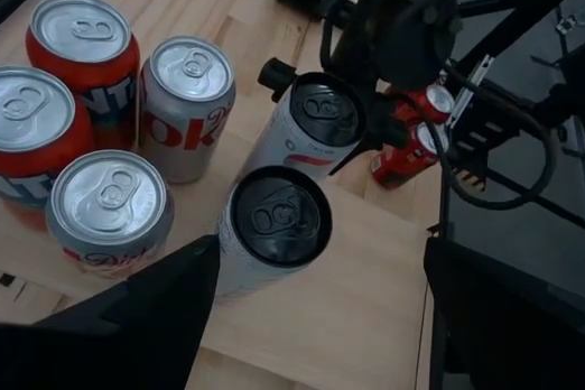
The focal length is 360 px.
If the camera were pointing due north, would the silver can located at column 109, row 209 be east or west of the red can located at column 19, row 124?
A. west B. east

B

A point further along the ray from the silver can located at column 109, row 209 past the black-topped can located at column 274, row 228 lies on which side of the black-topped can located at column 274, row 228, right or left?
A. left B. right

B

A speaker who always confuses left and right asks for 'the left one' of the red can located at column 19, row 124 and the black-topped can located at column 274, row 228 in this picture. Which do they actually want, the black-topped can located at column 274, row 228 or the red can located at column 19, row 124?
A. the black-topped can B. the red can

A

